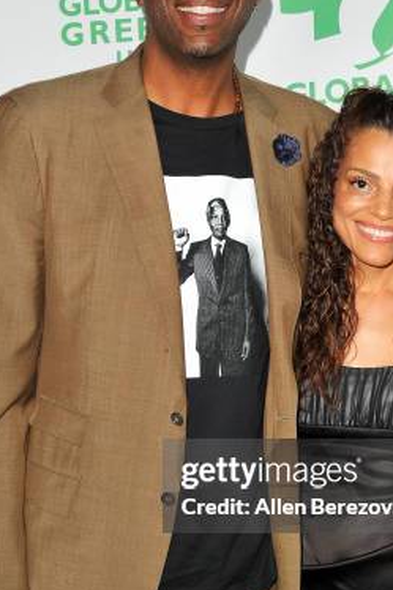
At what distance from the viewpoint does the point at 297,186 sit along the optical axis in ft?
6.56

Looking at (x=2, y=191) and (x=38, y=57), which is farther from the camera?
(x=38, y=57)

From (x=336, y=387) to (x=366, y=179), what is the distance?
1.35 feet

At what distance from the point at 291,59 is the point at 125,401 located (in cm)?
116

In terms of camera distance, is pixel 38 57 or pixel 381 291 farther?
pixel 38 57

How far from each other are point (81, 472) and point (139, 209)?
0.48 m

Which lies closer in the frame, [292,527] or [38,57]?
[292,527]

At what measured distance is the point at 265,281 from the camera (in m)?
1.89

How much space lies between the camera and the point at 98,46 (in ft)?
8.54

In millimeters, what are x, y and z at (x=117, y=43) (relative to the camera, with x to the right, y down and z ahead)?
(-203, -648, 2600)

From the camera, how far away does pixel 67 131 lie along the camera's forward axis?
1.80m

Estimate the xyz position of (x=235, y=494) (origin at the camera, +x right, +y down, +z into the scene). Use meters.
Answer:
(0.07, 0.37, 1.85)

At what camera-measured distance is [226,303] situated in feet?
6.06

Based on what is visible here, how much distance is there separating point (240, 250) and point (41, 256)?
366 mm

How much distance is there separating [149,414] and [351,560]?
0.48 meters

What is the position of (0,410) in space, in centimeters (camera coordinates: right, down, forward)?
(-35, 21, 179)

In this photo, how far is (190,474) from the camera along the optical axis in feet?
5.97

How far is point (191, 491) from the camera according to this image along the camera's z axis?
1829 mm

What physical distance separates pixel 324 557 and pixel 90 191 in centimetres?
81

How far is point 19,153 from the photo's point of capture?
1.77 m

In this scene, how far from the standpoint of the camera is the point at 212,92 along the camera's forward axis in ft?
6.38
